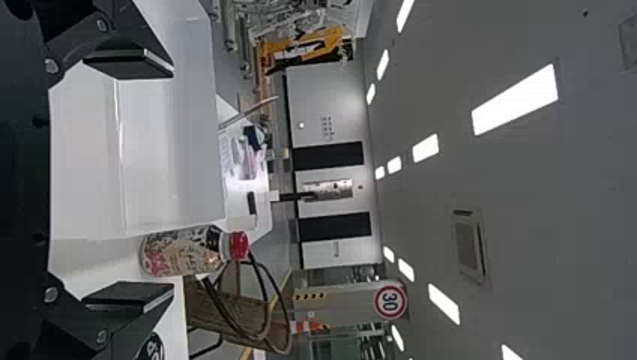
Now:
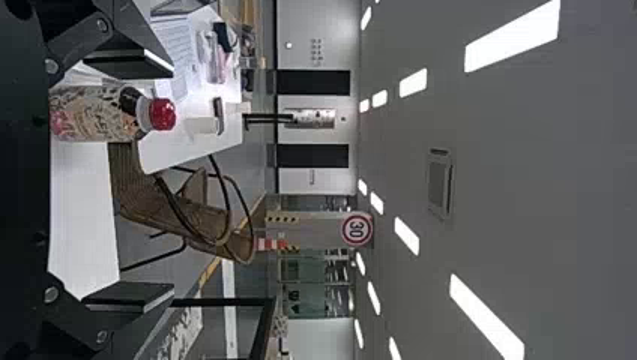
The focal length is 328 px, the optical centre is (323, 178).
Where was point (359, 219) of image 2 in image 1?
[392, 290]
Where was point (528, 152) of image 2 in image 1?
[556, 207]
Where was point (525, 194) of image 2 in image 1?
[563, 250]
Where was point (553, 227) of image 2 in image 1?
[604, 284]
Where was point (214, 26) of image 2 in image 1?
[244, 130]
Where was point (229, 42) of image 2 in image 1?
[258, 142]
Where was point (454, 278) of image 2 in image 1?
[506, 349]
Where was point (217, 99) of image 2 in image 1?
[250, 194]
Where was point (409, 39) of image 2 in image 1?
[415, 109]
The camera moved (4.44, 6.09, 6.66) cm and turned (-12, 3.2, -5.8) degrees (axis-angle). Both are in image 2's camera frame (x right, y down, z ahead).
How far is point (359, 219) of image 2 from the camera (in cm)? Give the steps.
Match in image 1: (392, 290)
Lens distortion: small
Without the rotation = (392, 290) rotated by (12, -3.2, 5.8) degrees = (363, 222)
Parallax in x = 363 − 359 = 4 px, too small to triangulate
Estimated depth ≈ 469.2 cm
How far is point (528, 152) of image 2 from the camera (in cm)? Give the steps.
Match in image 1: (556, 207)
Lens distortion: small
Without the rotation = (556, 207) rotated by (12, -3.2, 5.8) degrees = (528, 160)
Parallax in y = 160 − 152 = 8 px, too small to triangulate
Estimated depth ≈ 237.2 cm
